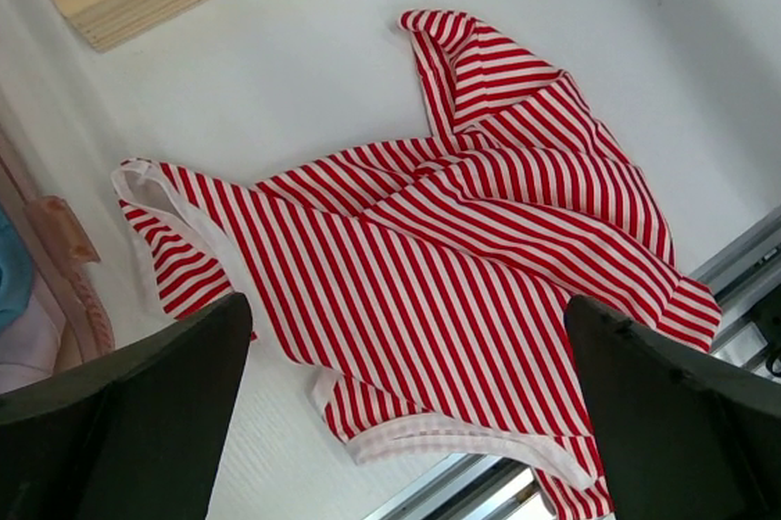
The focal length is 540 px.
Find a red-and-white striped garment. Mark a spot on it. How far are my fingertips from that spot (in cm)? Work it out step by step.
Where the fingertips would meet: at (412, 312), depth ≈ 14.9 cm
Red-and-white striped garment: at (415, 268), depth ≈ 35.0 cm
Forward = object depth - fingertip depth = 35.0 - 14.9 = 20.1 cm
Right of the fingertips ≈ -0.1 cm
Down from the fingertips ≈ -0.3 cm
Straight-line distance = √(forward² + right² + down²) = √(20.1² + (-0.1)² + (-0.3)²) = 20.1 cm
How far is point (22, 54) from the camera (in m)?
0.361
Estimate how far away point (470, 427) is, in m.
0.359
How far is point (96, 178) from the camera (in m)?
0.359
